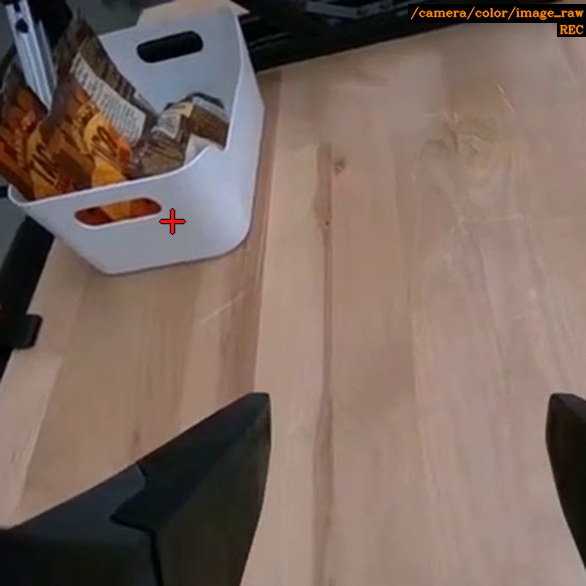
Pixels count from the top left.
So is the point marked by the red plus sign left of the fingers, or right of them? left
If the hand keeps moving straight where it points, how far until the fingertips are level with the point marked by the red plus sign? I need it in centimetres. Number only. 26.0
